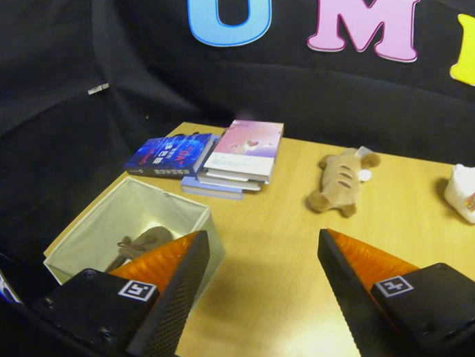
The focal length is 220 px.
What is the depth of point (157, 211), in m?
0.393
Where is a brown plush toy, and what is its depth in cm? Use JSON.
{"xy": [336, 196], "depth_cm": 47.0}
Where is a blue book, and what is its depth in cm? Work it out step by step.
Pixel: (190, 184)
Edge pixels: (180, 182), (243, 195)
Span in pixels = √((243 - 180)² + (195 - 182)²) = 64 px
Actual span ≈ 16.4 cm
Distance = focal length × actual span / span in pixels = 220 × 16.4 / 64 = 56.4 cm
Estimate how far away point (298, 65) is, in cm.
66.2
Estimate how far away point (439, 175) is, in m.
0.556
